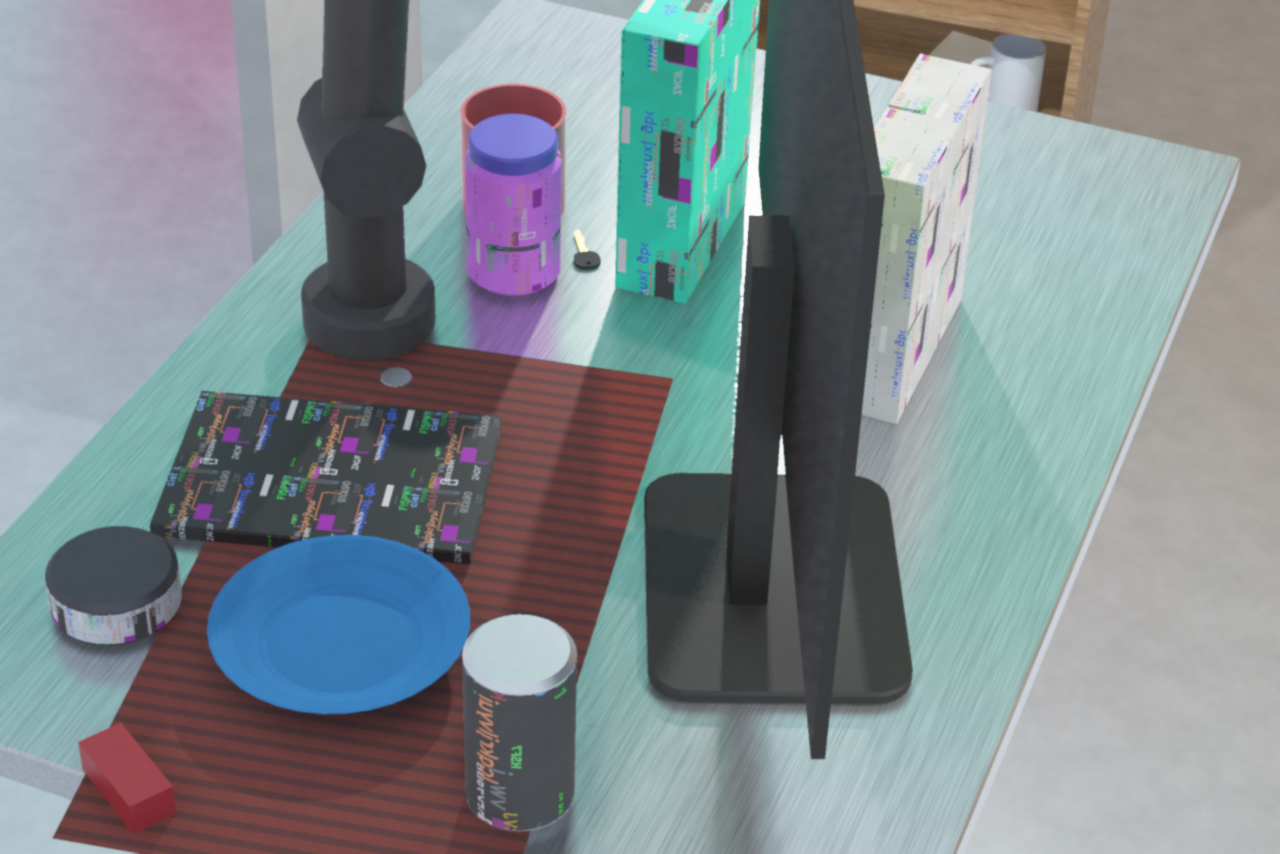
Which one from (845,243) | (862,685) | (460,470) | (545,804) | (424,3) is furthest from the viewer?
(424,3)

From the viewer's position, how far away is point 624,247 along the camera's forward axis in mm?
1918

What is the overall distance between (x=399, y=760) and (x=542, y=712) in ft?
0.48

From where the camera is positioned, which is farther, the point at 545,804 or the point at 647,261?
the point at 647,261

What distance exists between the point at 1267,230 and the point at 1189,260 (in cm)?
177.3

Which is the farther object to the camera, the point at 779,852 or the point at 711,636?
the point at 711,636

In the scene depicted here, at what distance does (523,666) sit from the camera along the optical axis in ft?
4.72

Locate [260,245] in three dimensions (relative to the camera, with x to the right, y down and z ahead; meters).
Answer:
(-0.453, -0.217, 3.002)

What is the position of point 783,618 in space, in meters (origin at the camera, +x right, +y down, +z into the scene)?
(0.094, 0.125, 1.641)

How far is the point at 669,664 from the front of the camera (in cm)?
160.4

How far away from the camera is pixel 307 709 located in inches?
60.86

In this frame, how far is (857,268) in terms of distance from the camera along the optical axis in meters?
1.17

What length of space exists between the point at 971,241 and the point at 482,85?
459mm

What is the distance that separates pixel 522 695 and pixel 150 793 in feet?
0.79

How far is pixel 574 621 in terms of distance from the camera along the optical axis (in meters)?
1.65

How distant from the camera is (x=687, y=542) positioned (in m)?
1.70

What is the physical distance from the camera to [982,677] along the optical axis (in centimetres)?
161.8
